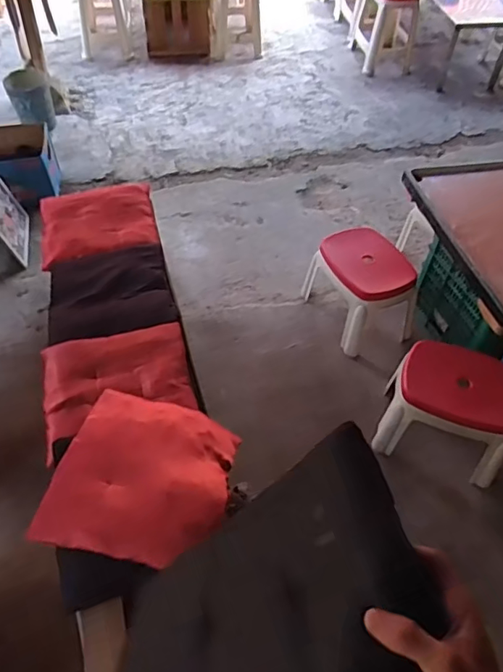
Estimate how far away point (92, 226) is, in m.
1.530
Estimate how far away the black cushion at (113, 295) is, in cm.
142.3
